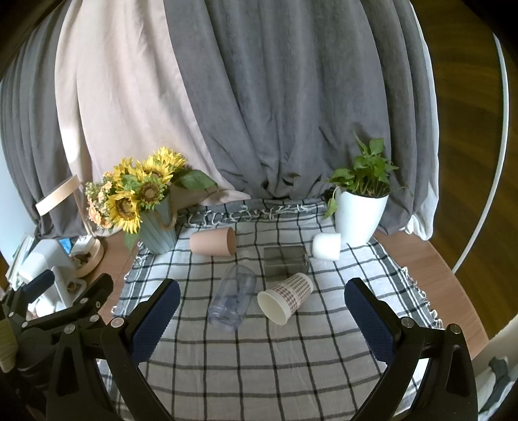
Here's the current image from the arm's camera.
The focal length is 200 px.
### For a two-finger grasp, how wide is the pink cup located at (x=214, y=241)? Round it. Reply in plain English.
Width-wise, the pink cup located at (x=214, y=241) comes in at 6 cm.

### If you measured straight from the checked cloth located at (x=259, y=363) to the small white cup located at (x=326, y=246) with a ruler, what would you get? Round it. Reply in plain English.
Measured in 3D, the distance from the checked cloth located at (x=259, y=363) to the small white cup located at (x=326, y=246) is 26 cm.

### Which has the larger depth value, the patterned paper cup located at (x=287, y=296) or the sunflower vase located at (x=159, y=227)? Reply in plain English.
Of the pair the patterned paper cup located at (x=287, y=296) and the sunflower vase located at (x=159, y=227), the one farther out is the sunflower vase.

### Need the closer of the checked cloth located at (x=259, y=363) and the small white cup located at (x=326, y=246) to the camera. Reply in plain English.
Between the checked cloth located at (x=259, y=363) and the small white cup located at (x=326, y=246), the one closer to the camera is the checked cloth.

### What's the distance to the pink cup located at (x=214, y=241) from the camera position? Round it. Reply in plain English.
The distance between the lens and the pink cup located at (x=214, y=241) is 42 cm.

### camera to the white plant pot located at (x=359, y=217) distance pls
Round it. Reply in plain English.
In this image, the depth of the white plant pot located at (x=359, y=217) is roughly 38 cm.

